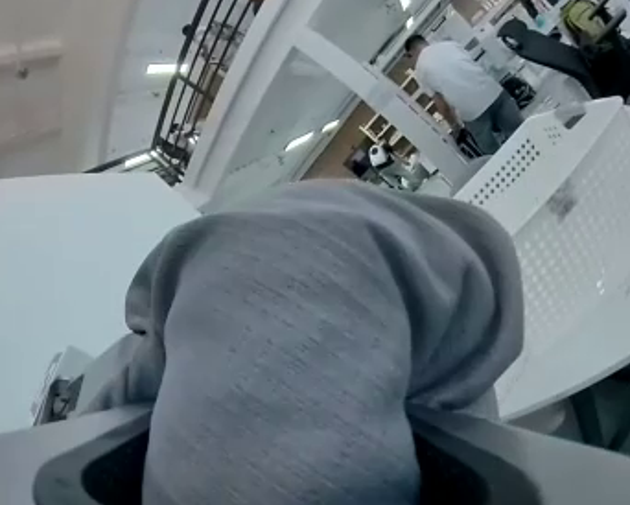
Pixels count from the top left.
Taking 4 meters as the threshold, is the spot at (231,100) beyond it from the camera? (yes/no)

no

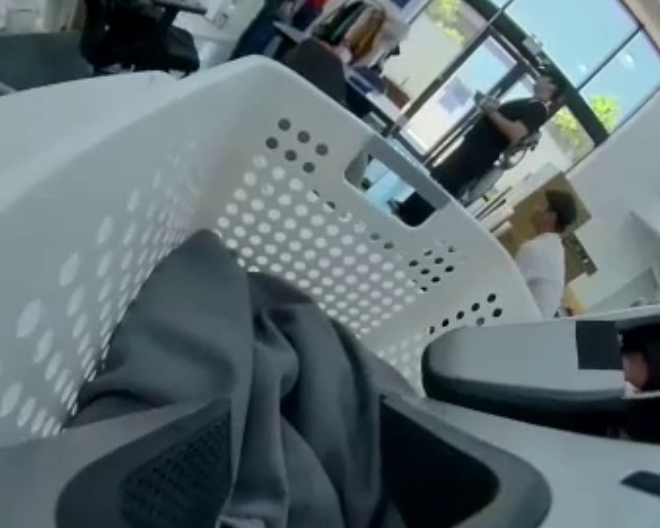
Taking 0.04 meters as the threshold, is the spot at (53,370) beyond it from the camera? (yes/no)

yes

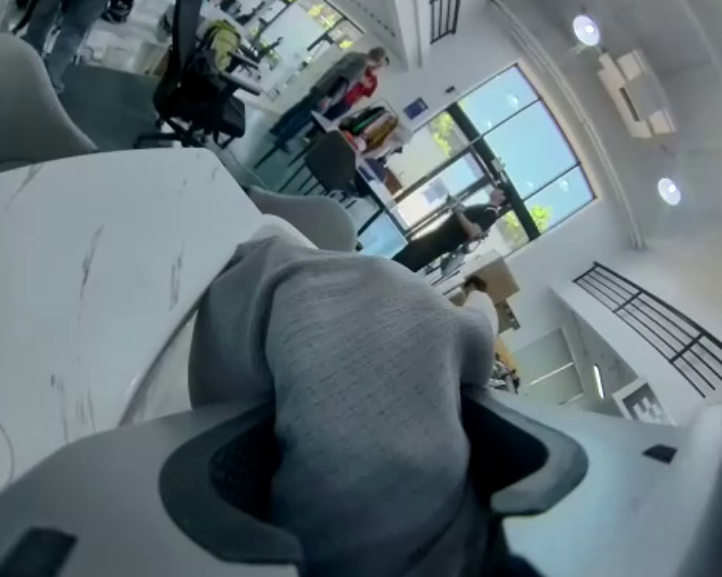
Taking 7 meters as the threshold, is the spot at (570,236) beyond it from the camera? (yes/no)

no

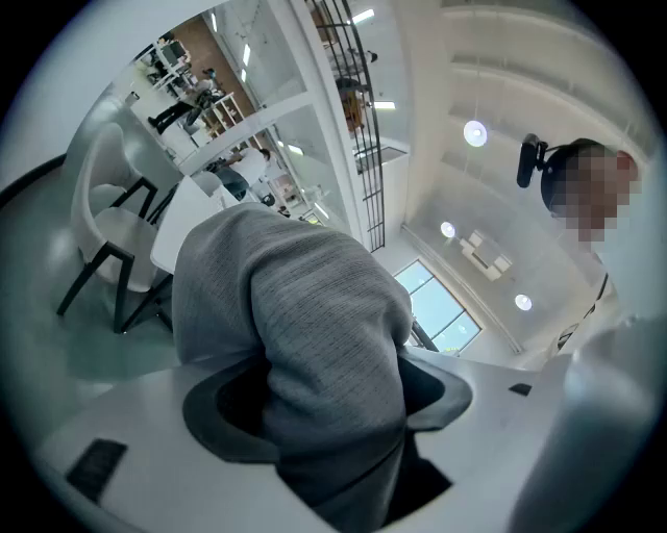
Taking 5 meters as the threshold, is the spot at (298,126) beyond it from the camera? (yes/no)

no

